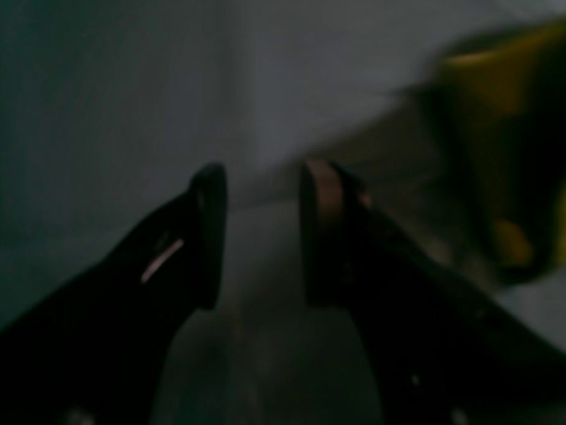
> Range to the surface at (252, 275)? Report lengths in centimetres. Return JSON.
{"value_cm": 20.0}
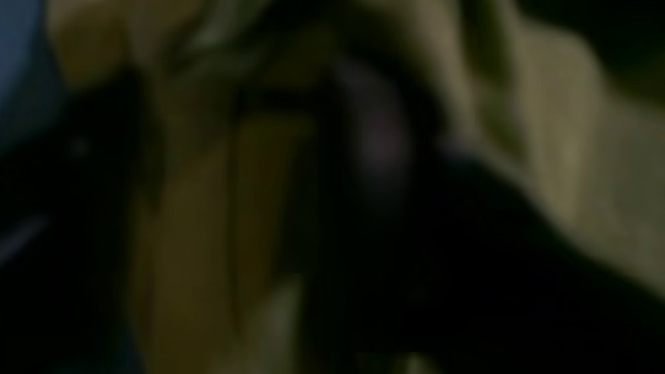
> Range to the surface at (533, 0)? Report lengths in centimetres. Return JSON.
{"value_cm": 13.8}
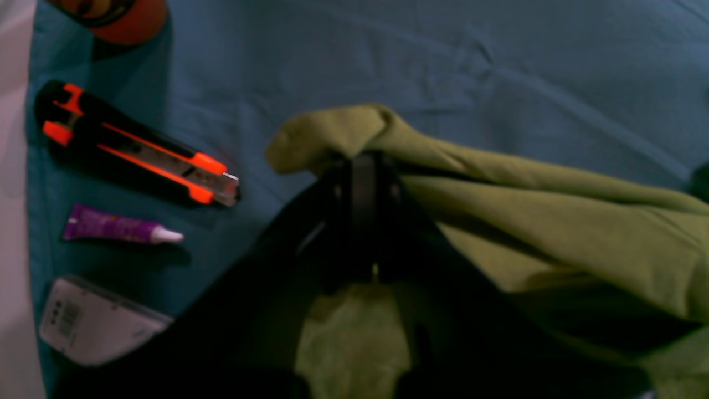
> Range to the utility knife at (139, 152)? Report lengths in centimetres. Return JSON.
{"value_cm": 20.4}
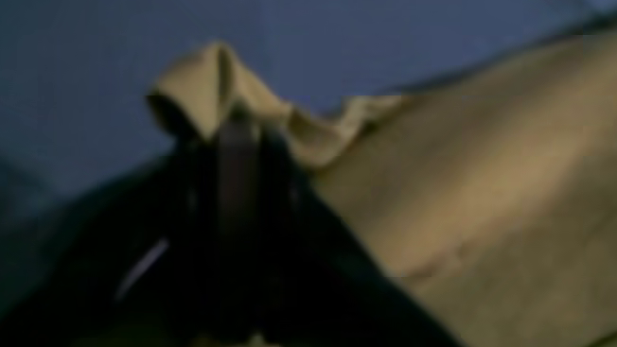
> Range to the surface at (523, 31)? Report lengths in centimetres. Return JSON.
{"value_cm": 21.6}
